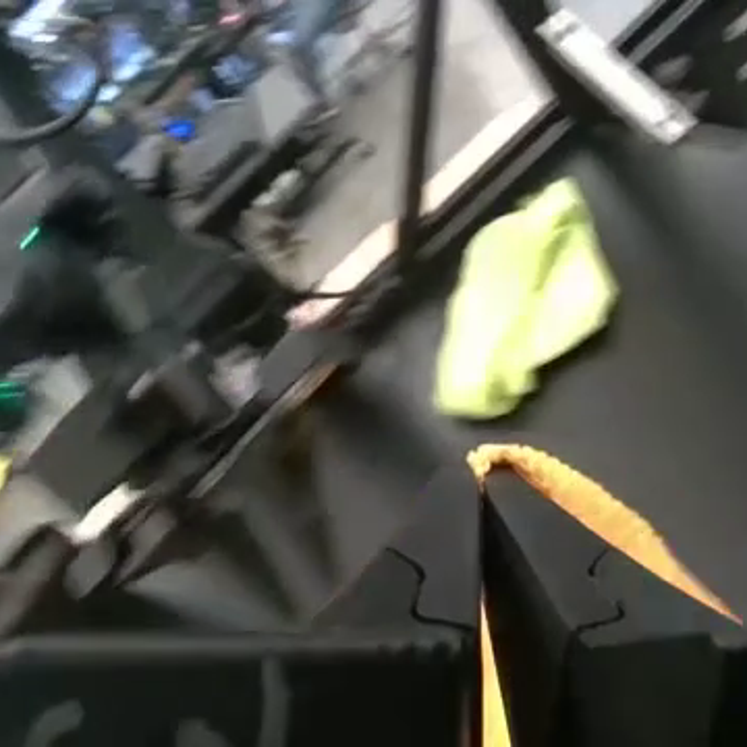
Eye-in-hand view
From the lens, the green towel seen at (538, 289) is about 47.1 centimetres away.
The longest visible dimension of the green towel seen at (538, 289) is 15.5 centimetres.
